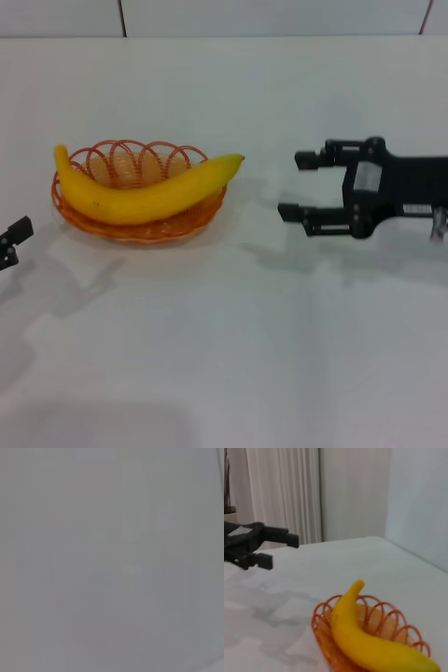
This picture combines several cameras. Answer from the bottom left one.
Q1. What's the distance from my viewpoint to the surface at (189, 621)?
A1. approx. 0.689 m

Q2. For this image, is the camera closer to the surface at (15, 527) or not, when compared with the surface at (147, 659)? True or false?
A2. true

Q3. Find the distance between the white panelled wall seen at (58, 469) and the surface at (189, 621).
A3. approx. 0.222 m

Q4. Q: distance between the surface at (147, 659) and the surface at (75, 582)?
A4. approx. 0.118 m

